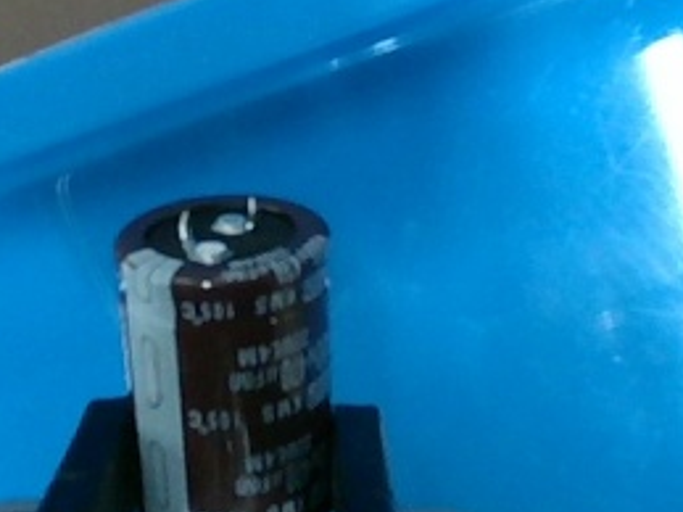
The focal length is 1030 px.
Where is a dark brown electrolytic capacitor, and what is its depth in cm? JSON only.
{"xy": [238, 365], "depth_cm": 12.9}
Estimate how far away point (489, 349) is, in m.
0.190
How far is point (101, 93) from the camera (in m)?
0.152
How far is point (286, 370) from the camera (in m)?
0.133
